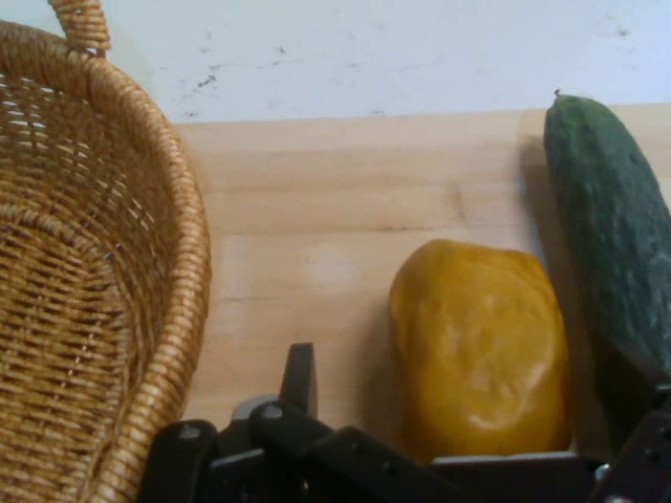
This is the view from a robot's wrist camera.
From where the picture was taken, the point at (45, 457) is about 22.5 cm away.
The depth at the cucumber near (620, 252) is 23.1 cm.
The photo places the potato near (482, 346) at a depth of 19.2 cm.
